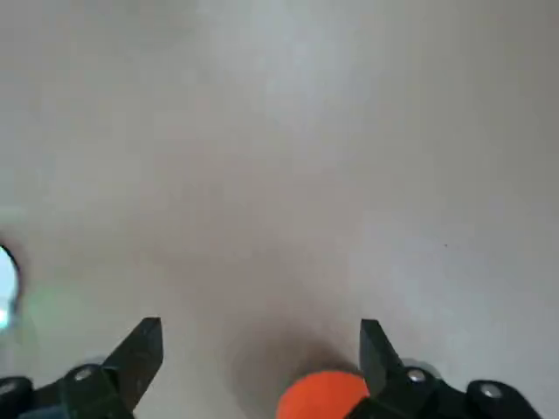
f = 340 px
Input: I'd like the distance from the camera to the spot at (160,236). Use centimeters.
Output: 53.3
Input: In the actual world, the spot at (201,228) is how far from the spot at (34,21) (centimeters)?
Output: 39.1
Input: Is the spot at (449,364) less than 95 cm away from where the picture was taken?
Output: yes
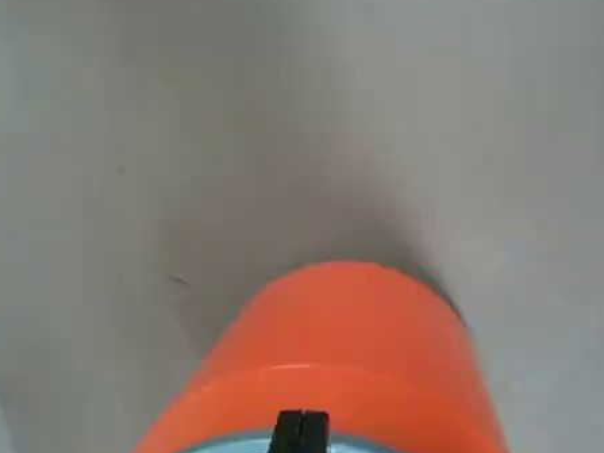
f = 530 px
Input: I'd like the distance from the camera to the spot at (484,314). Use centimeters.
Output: 34.8
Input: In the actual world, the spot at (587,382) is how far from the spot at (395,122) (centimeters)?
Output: 22.3
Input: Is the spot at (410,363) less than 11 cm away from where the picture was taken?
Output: no
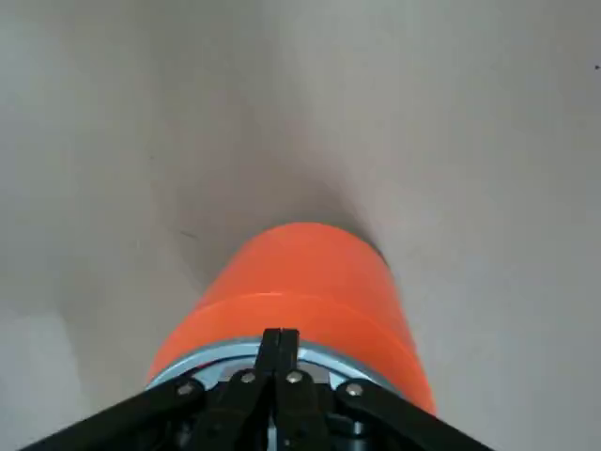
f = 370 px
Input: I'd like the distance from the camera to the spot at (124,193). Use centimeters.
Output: 36.6
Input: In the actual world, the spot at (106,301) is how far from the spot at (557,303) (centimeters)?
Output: 47.1
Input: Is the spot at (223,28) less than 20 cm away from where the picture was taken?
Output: no
